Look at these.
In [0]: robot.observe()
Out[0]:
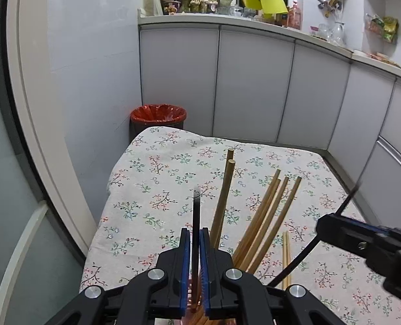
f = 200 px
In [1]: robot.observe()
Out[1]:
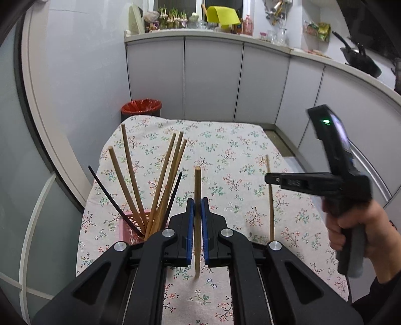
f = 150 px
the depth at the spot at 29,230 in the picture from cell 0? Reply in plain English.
Estimated at 17.1 centimetres.
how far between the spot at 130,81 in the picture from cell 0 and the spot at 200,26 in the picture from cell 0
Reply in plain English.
I get 43.0 centimetres.
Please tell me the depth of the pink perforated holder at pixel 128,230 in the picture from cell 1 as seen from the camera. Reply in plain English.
Roughly 21.6 centimetres.
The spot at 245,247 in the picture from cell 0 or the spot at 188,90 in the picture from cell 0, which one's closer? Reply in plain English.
The spot at 245,247 in the picture from cell 0 sits closer.
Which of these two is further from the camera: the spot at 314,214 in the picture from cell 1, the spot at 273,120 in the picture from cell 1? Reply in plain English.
the spot at 273,120 in the picture from cell 1
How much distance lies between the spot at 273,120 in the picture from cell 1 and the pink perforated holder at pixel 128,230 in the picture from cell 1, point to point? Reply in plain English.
Close to 133.9 centimetres.
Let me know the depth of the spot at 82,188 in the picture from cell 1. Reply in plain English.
Close to 31.7 centimetres.
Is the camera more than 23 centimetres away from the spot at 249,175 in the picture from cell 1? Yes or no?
Yes
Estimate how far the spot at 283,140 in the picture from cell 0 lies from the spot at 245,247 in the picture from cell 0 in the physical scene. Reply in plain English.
~111.3 centimetres
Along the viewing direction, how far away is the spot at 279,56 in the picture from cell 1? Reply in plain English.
It's roughly 80.8 centimetres from the lens.
